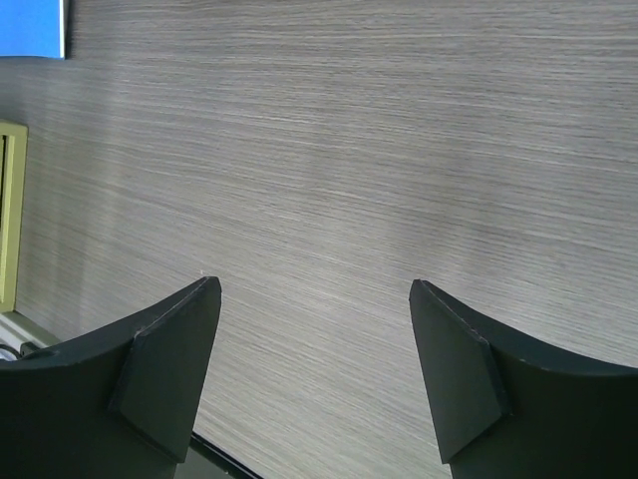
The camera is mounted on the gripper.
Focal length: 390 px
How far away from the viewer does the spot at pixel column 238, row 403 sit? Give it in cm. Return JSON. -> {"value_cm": 38.0}
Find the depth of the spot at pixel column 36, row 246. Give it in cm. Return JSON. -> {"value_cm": 54.0}
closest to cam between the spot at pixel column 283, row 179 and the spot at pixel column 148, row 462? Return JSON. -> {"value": "spot at pixel column 148, row 462"}
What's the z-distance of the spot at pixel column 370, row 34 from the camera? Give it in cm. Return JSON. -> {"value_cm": 28.8}
